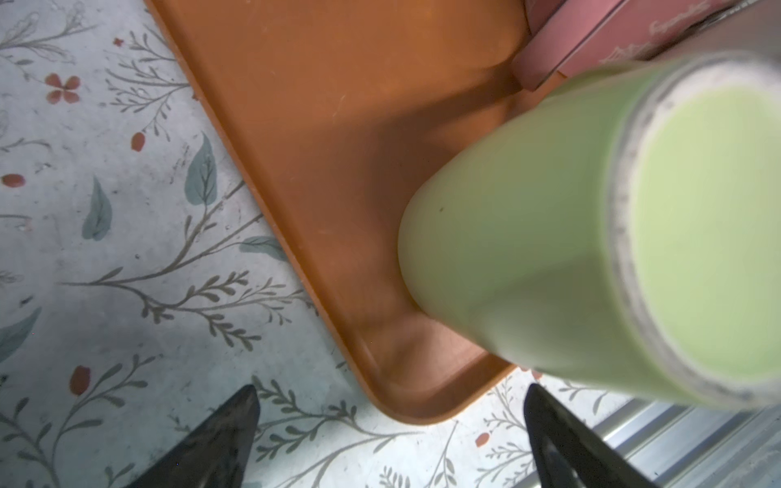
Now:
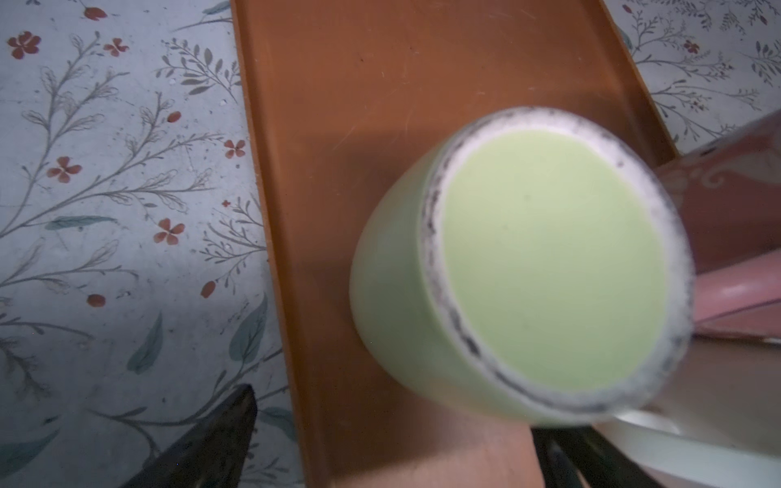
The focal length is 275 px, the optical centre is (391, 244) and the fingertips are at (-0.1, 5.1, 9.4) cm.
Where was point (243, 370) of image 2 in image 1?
[208, 211]
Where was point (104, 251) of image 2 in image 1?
out of view
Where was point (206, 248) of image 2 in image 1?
[117, 98]
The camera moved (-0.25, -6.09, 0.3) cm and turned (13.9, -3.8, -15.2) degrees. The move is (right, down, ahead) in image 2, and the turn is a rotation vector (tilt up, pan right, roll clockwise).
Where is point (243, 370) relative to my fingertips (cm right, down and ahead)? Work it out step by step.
Same point in image 1: (208, 211)
Lens distortion: small
Corrected for the turn = (208, 211) rotated by (-13.9, 3.8, 15.2) degrees = (242, 235)
Disparity in y = 235 - 370 = -135 px
Pixels from centre = 235 - 244 = -9 px
Depth = (focal length × move down - pixels from centre × move ahead) / disparity = (275 × (-6.09) - (-9) × 0.3) / (-135) = (-1674.75 - (-2.7)) / (-135) = -1672.05 / (-135) = 12.4 cm
Right of the camera ≈ -6.7 cm
Down from the camera ≈ 5.3 cm
From the fingertips = (right, down, depth) - fingertips = (-6.7, 5.3, 12.4) - (-0.1, 5.1, 9.4) = (-6.6, 0.2, 3.0) cm
Would closing now pinch that exact spot? no
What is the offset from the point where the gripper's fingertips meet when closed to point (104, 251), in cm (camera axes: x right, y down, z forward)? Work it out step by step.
Same point in image 1: out of view, so can't triangulate
Estimated depth ≈ 13.7 cm
Right of the camera = (x - centre x) × depth / focal length = (104 - 391) × 13.7 / 275 = -14.3 cm
Down from the camera = (y - centre y) × depth / focal length = (251 - 244) × 13.7 / 275 = 0.3 cm
From the fingertips = (right, down, depth) - fingertips = (-14.3, 0.3, 13.7) - (-0.1, 5.1, 9.4) = (-14.2, -4.8, 4.3) cm
Would closing now pinch that exact spot? no
